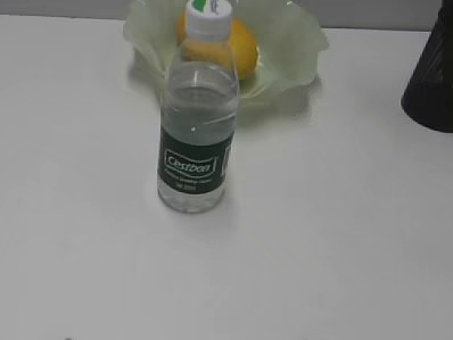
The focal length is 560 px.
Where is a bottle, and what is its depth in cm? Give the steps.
Pixel: (199, 104)
Opposite edges: (161, 99), (236, 109)
Apparent size = sqrt((236 - 161)^2 + (109 - 99)^2) = 76 px
True size ≈ 5.6 cm
Distance = focal length * true size / apparent size = 560 * 5.6 / 76 = 41.3 cm
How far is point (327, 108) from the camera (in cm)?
59.8
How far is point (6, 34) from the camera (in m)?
0.64
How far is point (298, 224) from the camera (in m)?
0.48
